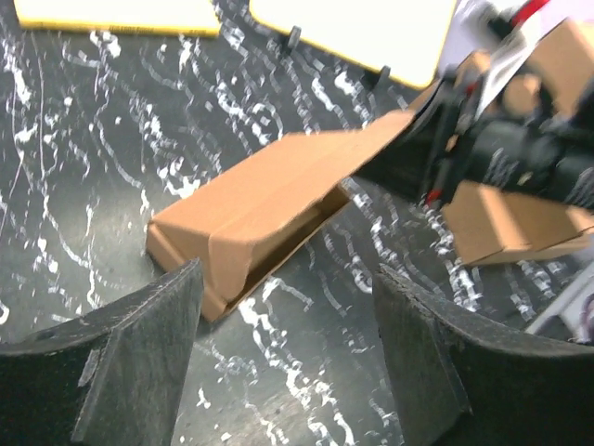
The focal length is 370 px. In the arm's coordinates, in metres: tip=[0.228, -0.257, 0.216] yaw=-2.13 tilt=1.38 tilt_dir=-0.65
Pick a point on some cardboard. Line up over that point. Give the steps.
Cardboard: pixel (244, 222)
Where the gripper would land: (195, 347)
Offset right in the picture ≈ -0.001 m
Offset up in the picture ≈ 0.057 m
Picture right, in the arm's axes = (cos(yaw), sin(yaw)) = (cos(-2.13), sin(-2.13)) = (-0.531, -0.848)
Picture up, in the arm's axes = (-sin(yaw), cos(yaw)) = (0.848, -0.531)
Move = offset right × picture right + offset up × picture up = -0.001 × (-0.531, -0.848) + 0.057 × (0.848, -0.531) = (0.049, -0.029) m
Goal = tip + move = (0.228, -0.257) + (0.049, -0.029) = (0.277, -0.286) m
Distance to move = √(0.049² + (-0.029)²) = 0.057 m
Lined up already (within 0.02 m)? 0.057 ≥ 0.02, so no
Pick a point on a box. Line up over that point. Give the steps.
Box: pixel (497, 227)
Where the gripper would land: (195, 347)
Offset right in the picture ≈ 0.331 m
Offset up in the picture ≈ 0.154 m
Picture right, in the arm's axes = (cos(yaw), sin(yaw)) = (cos(-2.13), sin(-2.13)) = (-0.531, -0.848)
Picture up, in the arm's axes = (-sin(yaw), cos(yaw)) = (0.848, -0.531)
Move = offset right × picture right + offset up × picture up = 0.331 × (-0.531, -0.848) + 0.154 × (0.848, -0.531) = (-0.045, -0.362) m
Goal = tip + move = (0.228, -0.257) + (-0.045, -0.362) = (0.183, -0.619) m
Distance to move = √((-0.045)² + (-0.362)²) = 0.365 m
Lined up already (within 0.02 m)? 0.365 ≥ 0.02, so no
